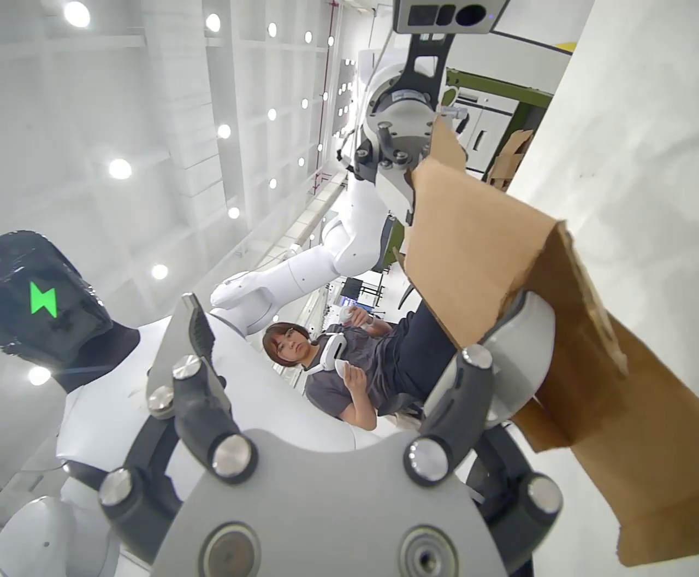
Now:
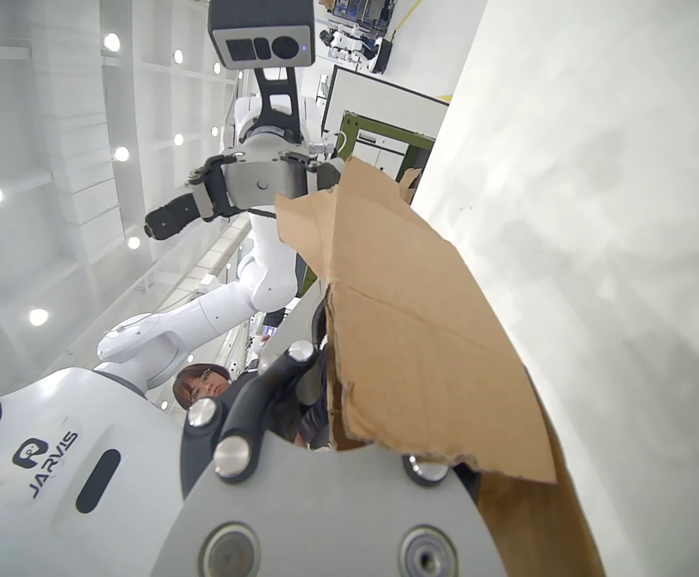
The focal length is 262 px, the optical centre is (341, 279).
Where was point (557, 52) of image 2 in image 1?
out of view
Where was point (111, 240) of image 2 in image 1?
[216, 209]
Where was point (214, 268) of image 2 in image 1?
[299, 238]
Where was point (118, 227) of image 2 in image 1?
[221, 198]
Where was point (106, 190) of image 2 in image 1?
[212, 165]
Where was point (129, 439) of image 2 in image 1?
[234, 368]
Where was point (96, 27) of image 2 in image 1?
[199, 9]
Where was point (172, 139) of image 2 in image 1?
[266, 114]
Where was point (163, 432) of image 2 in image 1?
[259, 370]
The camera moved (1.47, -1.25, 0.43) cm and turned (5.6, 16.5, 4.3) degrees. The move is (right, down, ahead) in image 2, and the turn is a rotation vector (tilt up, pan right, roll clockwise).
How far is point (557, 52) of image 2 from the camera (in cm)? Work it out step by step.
Same point in image 1: out of view, so can't triangulate
Estimated depth ≈ 23.5 cm
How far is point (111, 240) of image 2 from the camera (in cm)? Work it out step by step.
Same point in image 1: (216, 209)
Lens distortion: too large to triangulate
Estimated depth ≈ 435.4 cm
